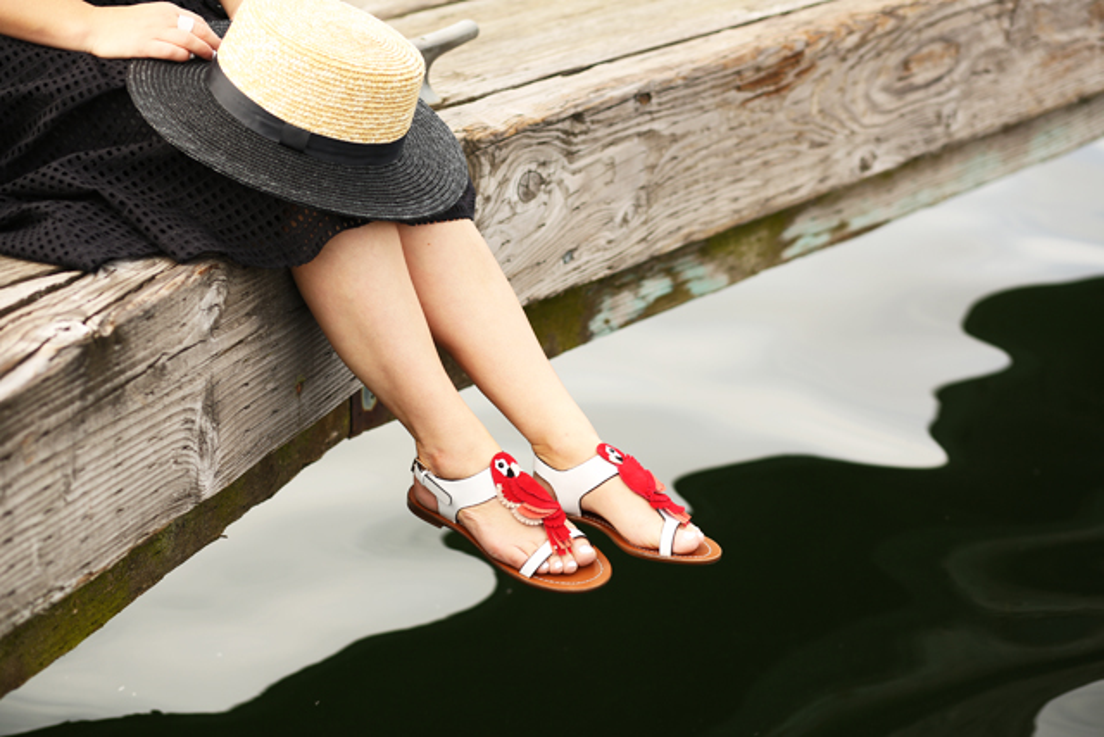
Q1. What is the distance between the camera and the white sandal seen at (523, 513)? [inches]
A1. 63.2 in.

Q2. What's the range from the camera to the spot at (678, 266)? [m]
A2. 2.111 m.

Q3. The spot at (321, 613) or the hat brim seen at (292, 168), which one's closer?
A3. The hat brim seen at (292, 168).

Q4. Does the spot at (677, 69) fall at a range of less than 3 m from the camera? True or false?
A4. True.

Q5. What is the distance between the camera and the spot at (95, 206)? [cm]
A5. 145.8 cm.

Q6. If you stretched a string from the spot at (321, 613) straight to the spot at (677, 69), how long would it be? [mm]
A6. 769 mm.

